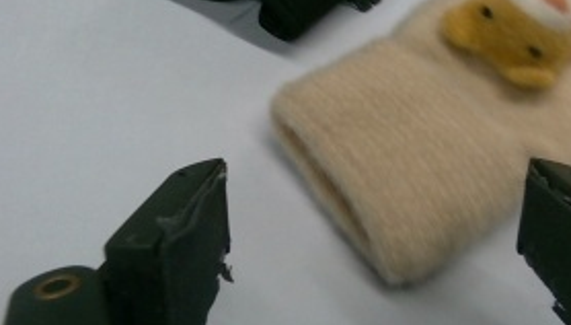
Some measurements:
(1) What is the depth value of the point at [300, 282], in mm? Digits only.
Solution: 131
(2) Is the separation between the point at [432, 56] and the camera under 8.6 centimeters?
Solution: no
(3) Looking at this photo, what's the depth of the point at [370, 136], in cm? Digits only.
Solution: 12.8
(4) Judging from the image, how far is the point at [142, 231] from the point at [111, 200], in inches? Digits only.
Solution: 3.6
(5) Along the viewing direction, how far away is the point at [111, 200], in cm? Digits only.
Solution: 15.4
